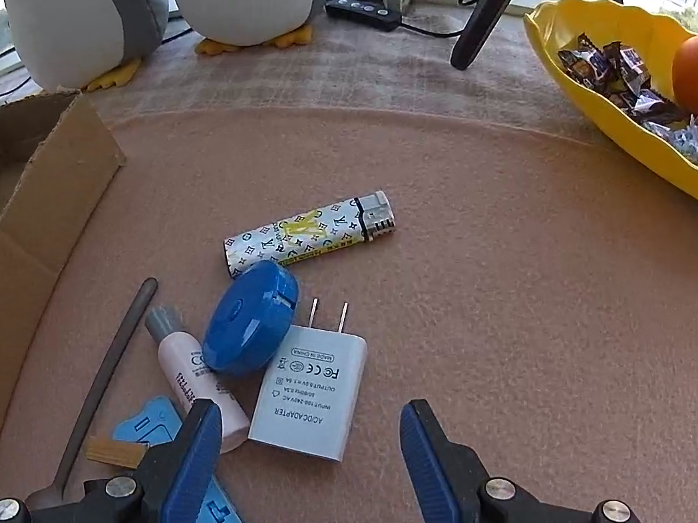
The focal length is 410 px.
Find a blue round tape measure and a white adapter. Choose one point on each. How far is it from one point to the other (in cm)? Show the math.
Blue round tape measure: at (249, 324), depth ~ 14.7 cm
White adapter: at (309, 390), depth ~ 14.4 cm
Gap in the image plane ~ 3.2 cm
Depth gap = 14.7 - 14.4 = 0.3 cm
Total distance = sqrt(gap in the image plane**2 + depth gap**2) = sqrt(3.2**2 + 0.3**2) = 3.2 cm
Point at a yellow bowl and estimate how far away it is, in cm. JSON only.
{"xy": [553, 24], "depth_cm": 19.5}
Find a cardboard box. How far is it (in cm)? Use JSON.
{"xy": [16, 192], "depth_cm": 17.0}
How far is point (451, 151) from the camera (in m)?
0.208
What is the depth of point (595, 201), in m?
0.179
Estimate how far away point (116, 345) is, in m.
0.189
